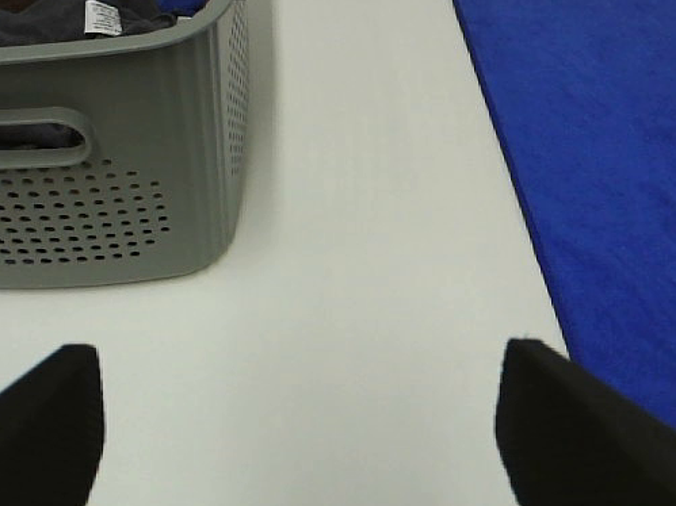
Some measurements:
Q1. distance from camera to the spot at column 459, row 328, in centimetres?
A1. 42.2 centimetres

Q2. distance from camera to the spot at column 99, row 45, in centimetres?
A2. 27.0 centimetres

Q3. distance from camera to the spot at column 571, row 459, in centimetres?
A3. 9.9 centimetres

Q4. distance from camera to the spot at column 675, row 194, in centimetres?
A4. 50.1 centimetres

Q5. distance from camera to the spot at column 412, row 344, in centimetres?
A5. 41.3 centimetres

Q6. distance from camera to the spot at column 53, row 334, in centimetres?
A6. 40.0 centimetres

